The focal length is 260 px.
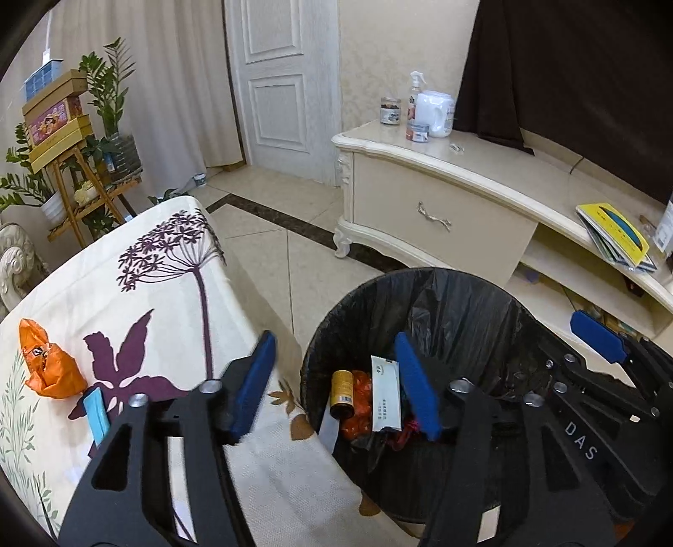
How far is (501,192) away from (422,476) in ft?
1.976

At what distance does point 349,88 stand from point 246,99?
861 millimetres

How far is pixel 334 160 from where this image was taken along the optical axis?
1461mm

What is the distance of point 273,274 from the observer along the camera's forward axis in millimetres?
1076

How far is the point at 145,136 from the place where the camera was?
1.164m

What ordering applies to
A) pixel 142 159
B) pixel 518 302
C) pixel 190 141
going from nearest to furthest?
pixel 518 302 → pixel 142 159 → pixel 190 141

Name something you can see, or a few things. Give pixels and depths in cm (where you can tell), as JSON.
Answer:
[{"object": "spray bottle", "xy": [414, 92]}, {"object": "orange crumpled bag", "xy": [49, 362]}, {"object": "white door", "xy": [282, 79], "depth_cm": 124.1}, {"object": "white wrapper", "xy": [384, 393], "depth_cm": 24.5}, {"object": "blue strip", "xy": [97, 415]}, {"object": "yellow book", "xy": [614, 233]}]

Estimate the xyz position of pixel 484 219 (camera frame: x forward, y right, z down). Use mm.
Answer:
(614, 397, -144)

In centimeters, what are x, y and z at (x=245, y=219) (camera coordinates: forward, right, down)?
(136.8, -51.3, -29.7)

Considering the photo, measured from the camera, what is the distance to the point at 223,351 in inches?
5.78

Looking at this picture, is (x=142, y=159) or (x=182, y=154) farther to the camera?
(x=182, y=154)

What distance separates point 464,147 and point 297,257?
0.812m

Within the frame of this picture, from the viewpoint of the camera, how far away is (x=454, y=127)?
0.860 metres

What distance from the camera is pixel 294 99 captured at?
1302mm

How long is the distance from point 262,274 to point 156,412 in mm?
1047

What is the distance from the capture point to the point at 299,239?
122.8 centimetres

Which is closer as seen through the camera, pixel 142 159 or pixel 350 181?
pixel 350 181

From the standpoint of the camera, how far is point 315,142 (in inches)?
56.80
